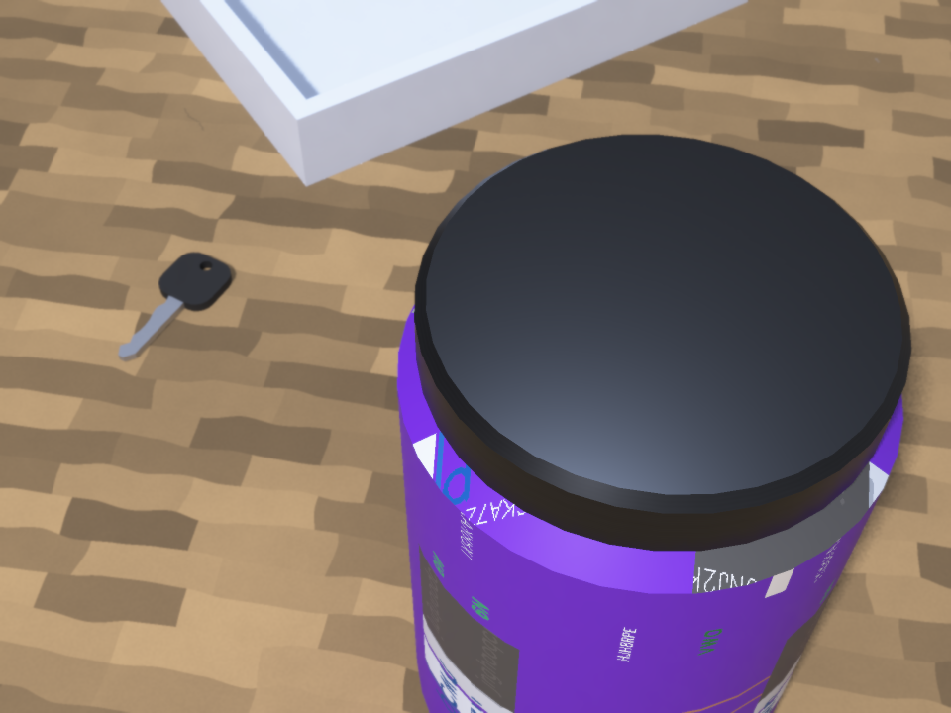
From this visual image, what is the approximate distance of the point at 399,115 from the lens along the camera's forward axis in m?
0.418

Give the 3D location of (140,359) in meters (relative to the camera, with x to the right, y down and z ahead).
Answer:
(-0.100, 0.001, 0.372)

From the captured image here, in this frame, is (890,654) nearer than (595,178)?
No

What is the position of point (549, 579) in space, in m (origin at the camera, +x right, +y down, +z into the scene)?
(0.012, 0.035, 0.198)

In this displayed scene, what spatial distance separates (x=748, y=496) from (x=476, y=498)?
4.4cm

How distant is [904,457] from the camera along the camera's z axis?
1.154 feet

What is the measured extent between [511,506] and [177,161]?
0.266 meters

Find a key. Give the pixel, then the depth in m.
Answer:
(180, 295), 0.383 m

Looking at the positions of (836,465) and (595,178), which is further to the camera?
(595,178)

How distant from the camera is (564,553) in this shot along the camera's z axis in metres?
0.195

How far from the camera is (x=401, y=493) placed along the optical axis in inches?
13.52

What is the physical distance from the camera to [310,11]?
471 millimetres

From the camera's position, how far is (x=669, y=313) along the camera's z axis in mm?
202

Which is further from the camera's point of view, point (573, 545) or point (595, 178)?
point (595, 178)

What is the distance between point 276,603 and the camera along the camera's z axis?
0.323 meters

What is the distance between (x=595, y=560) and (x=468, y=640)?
0.169 ft

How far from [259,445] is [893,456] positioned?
0.195 meters

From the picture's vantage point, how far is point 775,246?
211 millimetres
